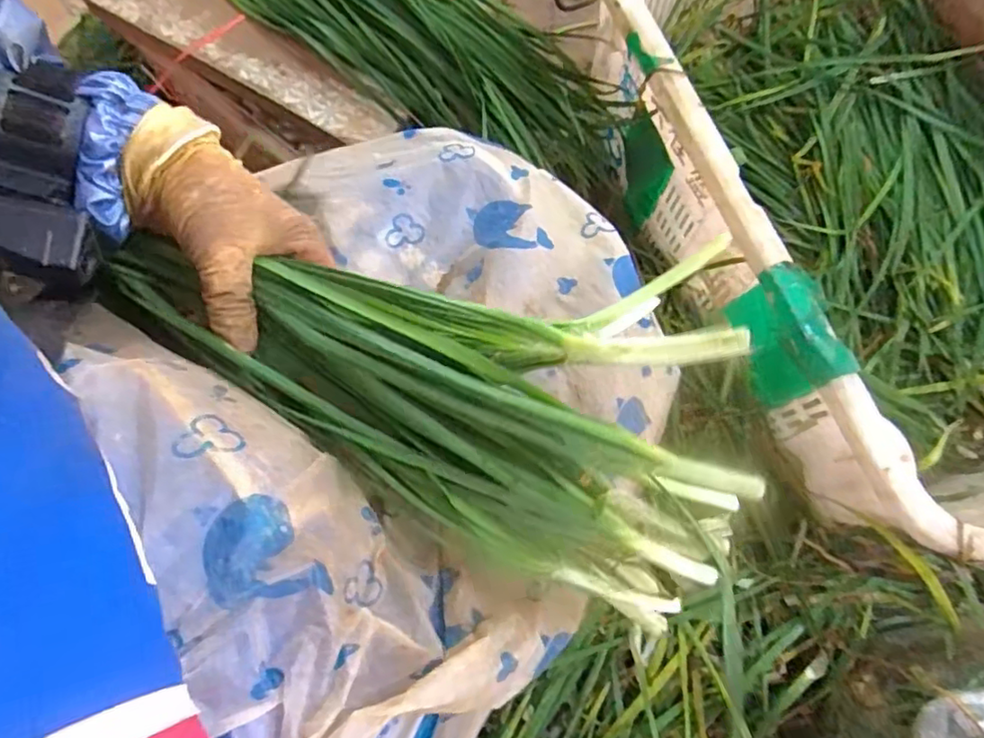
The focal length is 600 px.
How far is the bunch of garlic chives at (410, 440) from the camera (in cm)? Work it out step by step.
Endpoints: (136, 327), (747, 331)
Real size ~ 30.0 cm
Size in pixels = sqrt((747 - 136)**2 + (331 - 327)**2) = 611 px
Depth = focal length * real size / size in pixels = 600 * 30.0 / 611 = 29.5 cm
